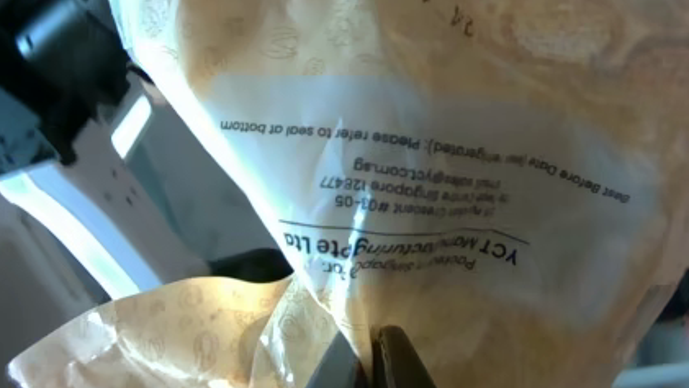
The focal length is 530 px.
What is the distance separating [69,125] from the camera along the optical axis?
1.069ft

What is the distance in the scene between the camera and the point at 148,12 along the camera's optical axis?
0.11 meters

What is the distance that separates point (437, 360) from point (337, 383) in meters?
0.05

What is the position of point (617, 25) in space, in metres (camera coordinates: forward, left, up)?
(0.131, -0.071, 0.044)

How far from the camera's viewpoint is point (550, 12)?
128 mm

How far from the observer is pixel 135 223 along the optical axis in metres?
0.38

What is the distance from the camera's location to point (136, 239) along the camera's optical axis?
0.38 m

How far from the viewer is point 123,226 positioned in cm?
36.9

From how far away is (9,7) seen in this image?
0.28 meters

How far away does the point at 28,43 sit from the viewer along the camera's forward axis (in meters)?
0.29

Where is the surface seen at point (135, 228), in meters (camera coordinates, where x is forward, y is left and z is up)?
(0.375, 0.144, -0.023)

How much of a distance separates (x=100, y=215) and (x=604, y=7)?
0.33 m

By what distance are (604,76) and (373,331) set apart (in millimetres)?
89

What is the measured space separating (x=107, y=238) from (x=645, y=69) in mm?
342

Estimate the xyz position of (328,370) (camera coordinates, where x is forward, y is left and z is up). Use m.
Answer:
(0.076, 0.002, -0.025)

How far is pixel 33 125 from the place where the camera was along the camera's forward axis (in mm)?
306
